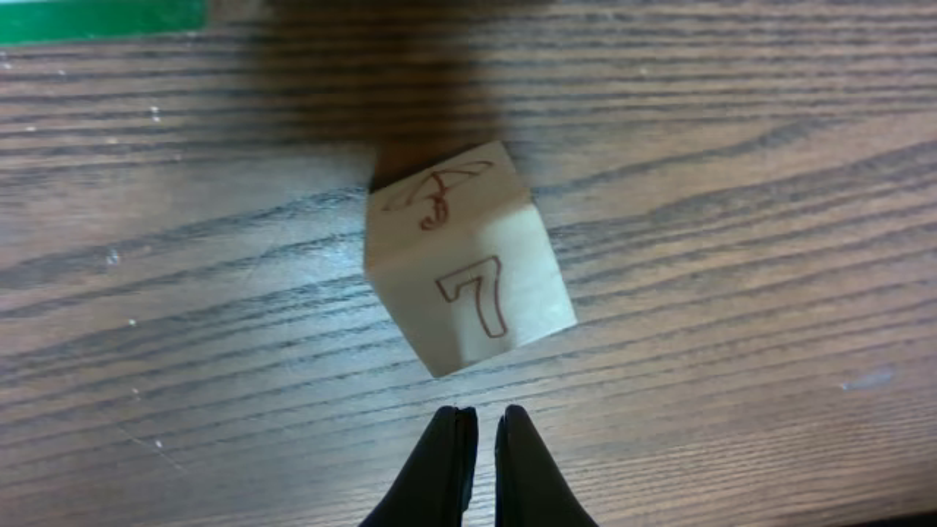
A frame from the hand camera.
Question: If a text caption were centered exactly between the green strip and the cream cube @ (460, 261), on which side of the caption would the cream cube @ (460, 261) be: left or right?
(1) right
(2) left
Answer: 1

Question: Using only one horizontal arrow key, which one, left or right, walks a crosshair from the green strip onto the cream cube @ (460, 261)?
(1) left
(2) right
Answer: 2

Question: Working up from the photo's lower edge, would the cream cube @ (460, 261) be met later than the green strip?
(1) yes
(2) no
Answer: 2

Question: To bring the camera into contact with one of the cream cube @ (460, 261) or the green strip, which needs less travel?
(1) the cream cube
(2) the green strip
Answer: 2

